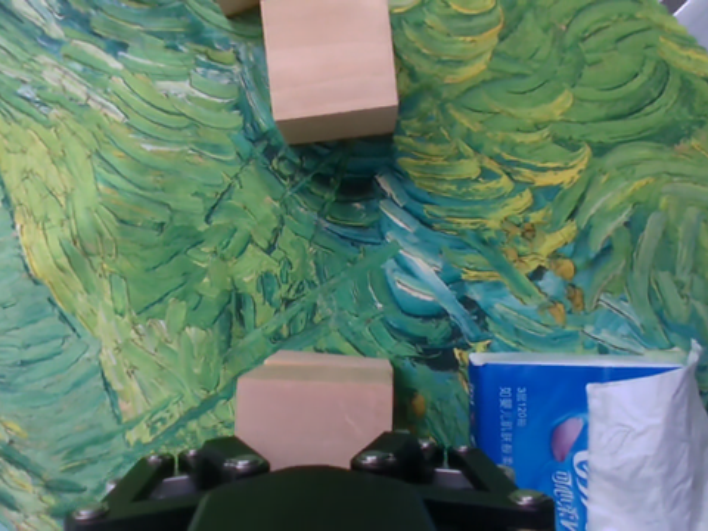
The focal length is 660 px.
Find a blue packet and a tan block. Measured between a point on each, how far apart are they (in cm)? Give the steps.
Blue packet: at (528, 385), depth ~ 31.4 cm
Tan block: at (328, 36), depth ~ 31.7 cm
Difference in the image plane ~ 19.0 cm
Depth difference = 31.7 - 31.4 = 0.3 cm
Total distance = sqrt(difference in the image plane**2 + depth difference**2) = sqrt(19.0**2 + 0.3**2) = 19.0 cm
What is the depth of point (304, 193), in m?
0.370
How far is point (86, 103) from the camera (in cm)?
38.0
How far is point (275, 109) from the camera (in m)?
0.317
